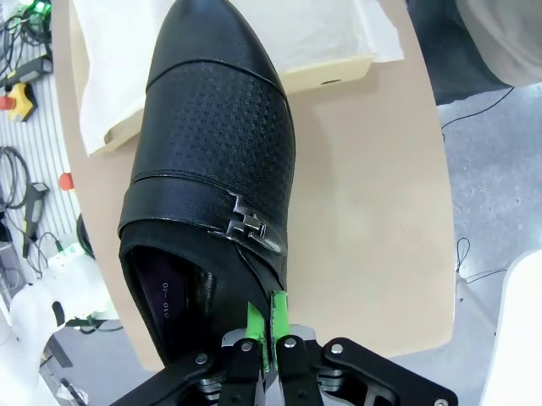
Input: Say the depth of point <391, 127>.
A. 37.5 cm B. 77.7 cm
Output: A. 37.5 cm
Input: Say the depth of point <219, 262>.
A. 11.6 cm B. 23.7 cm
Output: A. 11.6 cm
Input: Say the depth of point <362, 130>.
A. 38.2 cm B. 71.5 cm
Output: A. 38.2 cm
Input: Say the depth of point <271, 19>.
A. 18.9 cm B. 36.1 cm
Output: B. 36.1 cm
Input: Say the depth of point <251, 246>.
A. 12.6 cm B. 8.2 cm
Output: A. 12.6 cm
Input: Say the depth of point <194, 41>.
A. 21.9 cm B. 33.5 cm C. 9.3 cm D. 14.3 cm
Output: D. 14.3 cm
